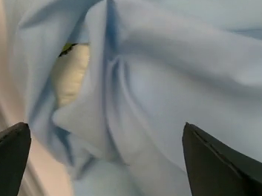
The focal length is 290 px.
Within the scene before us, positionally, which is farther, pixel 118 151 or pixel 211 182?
pixel 118 151

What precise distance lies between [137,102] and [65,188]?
7.54 inches

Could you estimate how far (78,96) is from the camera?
0.761ft

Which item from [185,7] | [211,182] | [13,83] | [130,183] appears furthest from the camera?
[13,83]

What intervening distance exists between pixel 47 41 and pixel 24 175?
0.750 feet

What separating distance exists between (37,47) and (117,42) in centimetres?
6.2

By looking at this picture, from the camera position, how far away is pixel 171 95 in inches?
8.26

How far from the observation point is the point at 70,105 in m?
0.237

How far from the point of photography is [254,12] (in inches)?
7.40

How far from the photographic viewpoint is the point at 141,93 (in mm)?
217

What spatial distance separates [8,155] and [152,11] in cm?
13.8

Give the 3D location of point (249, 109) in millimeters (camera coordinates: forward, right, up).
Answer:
(213, 85, -8)

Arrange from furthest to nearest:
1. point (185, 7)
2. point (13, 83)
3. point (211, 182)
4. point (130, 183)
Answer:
1. point (13, 83)
2. point (130, 183)
3. point (185, 7)
4. point (211, 182)

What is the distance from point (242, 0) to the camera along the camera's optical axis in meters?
0.191

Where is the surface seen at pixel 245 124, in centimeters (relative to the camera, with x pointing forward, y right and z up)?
(21.8, 8.4, -1.9)

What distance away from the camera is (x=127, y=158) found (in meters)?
0.233

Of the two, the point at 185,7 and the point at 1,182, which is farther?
the point at 185,7

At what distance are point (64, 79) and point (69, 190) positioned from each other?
0.547 ft

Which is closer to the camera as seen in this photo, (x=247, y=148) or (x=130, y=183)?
(x=247, y=148)

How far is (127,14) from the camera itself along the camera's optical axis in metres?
0.207

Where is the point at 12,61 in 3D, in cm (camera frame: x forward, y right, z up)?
(25.3, -10.5, 3.3)

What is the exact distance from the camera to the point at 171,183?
0.248 m

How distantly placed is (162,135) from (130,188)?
12.4 centimetres
